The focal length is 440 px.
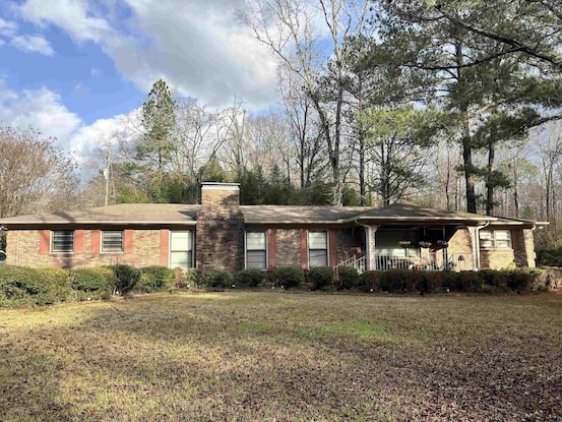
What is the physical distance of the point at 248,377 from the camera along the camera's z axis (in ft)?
14.9

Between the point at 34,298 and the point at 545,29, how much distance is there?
14151mm

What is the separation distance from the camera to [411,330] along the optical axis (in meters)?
7.01

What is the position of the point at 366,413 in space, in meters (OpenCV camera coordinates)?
(0.70, 1.65, 3.54)

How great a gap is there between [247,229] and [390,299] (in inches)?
272

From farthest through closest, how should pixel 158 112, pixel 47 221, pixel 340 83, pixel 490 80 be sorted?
pixel 158 112
pixel 340 83
pixel 47 221
pixel 490 80

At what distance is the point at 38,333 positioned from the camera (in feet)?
22.7

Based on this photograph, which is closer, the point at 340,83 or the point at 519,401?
the point at 519,401

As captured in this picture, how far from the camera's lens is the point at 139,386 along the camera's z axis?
427 cm

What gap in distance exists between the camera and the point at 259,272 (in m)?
14.6

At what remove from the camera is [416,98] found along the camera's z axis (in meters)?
16.0

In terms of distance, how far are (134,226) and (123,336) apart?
10336mm

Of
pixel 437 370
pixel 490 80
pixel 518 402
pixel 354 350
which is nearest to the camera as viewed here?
pixel 518 402

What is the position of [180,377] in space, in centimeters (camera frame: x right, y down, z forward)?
(-104, 173, 456)

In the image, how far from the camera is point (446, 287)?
13736 mm

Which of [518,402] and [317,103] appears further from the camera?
[317,103]

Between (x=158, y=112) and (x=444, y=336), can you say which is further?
(x=158, y=112)

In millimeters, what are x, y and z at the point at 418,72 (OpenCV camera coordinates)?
(4329, -4356, 13635)

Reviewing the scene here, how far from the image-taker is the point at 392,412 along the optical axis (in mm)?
3541

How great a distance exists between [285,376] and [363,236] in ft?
43.9

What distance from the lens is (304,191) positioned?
26457mm

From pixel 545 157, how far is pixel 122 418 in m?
35.1

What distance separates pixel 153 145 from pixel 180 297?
19974 millimetres
